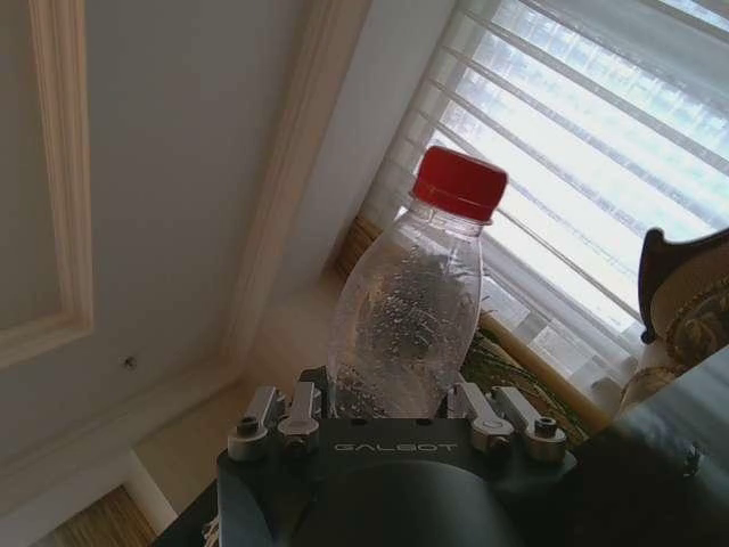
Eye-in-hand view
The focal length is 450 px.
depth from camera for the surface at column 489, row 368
Somewhere near 222 cm.
